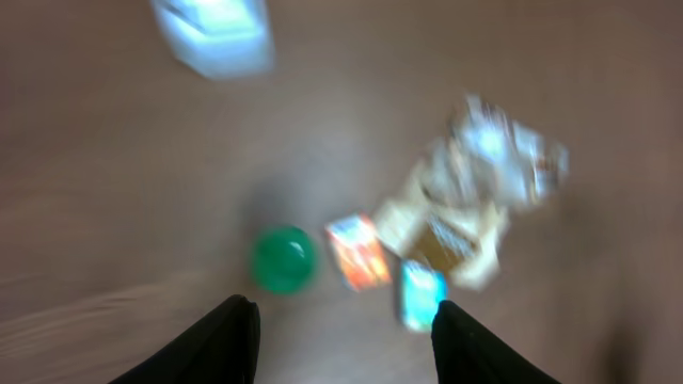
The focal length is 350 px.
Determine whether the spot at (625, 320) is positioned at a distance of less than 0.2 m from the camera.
Nope
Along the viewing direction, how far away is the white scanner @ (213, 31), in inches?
Approximately 14.3 in
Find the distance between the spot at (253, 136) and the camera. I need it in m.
Approximately 0.395 m
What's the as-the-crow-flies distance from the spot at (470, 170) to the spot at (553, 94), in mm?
Approximately 160 mm
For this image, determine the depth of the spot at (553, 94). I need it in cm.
Approximately 45.8 cm
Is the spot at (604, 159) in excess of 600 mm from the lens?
Nope
